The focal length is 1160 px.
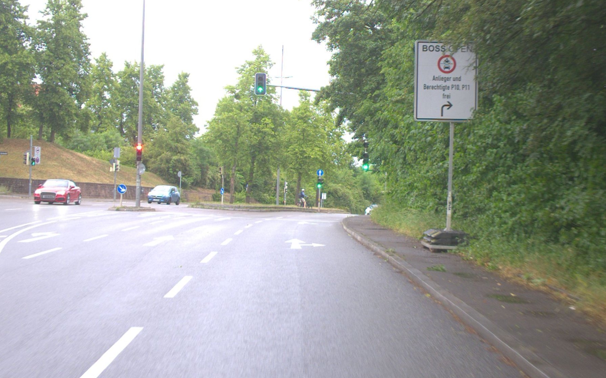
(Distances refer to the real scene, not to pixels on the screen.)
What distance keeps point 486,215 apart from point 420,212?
7.81 m

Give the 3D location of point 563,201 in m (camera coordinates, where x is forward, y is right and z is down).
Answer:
(17.34, 3.87, 0.19)

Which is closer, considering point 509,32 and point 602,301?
point 602,301

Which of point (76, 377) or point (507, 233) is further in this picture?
point (507, 233)

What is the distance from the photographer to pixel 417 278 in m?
16.9

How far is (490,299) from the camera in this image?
13.3 meters

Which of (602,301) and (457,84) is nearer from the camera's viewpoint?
(602,301)

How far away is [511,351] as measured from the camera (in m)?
9.78

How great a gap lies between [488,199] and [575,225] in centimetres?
500

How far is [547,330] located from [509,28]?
5.59 m

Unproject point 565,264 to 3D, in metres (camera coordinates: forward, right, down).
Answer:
(15.37, 3.47, 1.00)

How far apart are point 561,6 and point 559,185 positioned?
15.6 feet

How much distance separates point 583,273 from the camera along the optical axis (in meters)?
14.7

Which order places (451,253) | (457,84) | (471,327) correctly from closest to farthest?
(471,327)
(451,253)
(457,84)

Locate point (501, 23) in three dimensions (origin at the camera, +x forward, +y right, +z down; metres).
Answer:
(14.88, 2.54, -2.10)

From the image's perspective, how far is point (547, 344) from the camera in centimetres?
978

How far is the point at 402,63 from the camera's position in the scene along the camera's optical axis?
135ft

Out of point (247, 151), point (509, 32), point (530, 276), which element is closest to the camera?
point (509, 32)

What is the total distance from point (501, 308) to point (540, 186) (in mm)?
7206

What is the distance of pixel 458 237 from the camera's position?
22323 mm

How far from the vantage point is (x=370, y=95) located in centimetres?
4906

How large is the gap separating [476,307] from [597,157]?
5.81 m

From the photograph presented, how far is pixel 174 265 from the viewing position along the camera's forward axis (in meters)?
18.9
